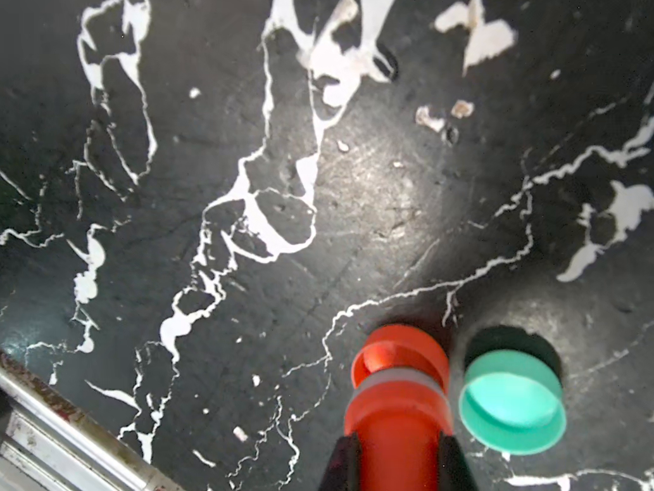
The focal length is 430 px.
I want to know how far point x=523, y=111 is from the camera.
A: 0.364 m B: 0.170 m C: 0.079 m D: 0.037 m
C

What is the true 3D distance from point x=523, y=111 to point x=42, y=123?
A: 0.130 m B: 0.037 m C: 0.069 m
A

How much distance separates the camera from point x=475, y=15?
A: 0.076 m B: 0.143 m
A

